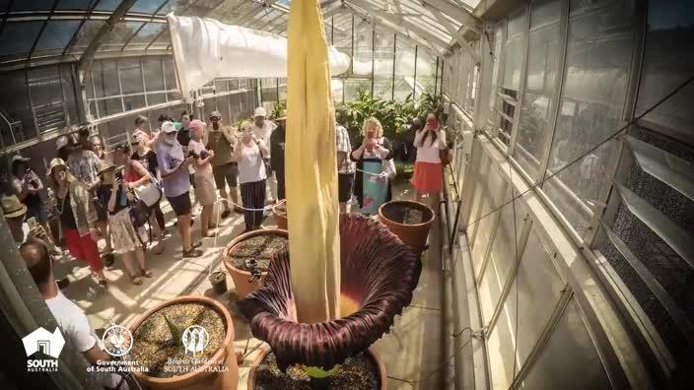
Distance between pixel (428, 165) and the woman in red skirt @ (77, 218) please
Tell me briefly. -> Measured in 3D, the distance from pixel (428, 165) to the woman in red skirt @ (77, 218) is 4.43 m.
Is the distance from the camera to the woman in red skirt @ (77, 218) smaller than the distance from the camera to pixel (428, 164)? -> yes
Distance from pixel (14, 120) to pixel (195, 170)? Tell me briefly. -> The actual distance between pixel (195, 170) and pixel (14, 120) is close to 3.22 m.
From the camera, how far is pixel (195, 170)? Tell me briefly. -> Along the camera's viewing axis, pixel (195, 170) is 5.38 m out.
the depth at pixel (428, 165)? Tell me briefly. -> The camera sees pixel (428, 165) at a depth of 5.91 m.
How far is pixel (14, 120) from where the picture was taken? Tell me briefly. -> The camera is separated from pixel (14, 120) by 6.16 m.
